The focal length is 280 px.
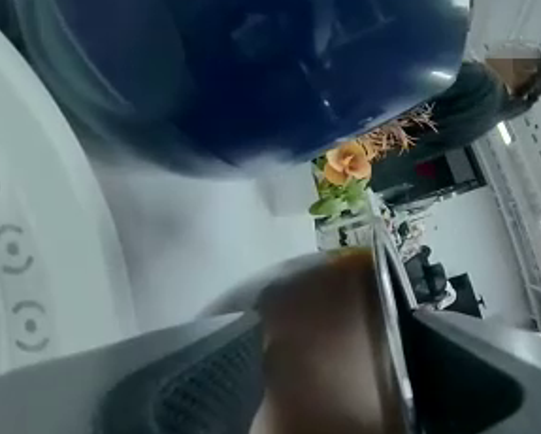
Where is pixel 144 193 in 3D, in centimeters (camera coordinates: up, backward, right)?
(1.5, -19.7, -8.8)

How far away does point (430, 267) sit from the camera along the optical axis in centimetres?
209.6

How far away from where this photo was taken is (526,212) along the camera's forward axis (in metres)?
3.01

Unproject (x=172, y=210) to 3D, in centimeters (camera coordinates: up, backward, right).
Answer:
(0.4, -21.8, -7.4)

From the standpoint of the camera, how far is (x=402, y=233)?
273.6 centimetres

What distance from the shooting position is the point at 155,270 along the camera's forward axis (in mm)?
188

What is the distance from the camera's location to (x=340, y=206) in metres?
0.34

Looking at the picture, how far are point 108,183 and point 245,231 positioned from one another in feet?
0.52

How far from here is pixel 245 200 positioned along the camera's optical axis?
0.33 m

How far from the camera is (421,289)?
219.2cm

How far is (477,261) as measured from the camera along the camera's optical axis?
384.8 centimetres

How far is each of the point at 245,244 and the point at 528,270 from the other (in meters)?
5.05

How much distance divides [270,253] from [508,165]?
4.45 m

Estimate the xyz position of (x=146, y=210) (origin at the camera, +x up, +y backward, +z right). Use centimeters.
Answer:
(0.3, -19.5, -8.5)

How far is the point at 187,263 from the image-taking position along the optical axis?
21.7cm
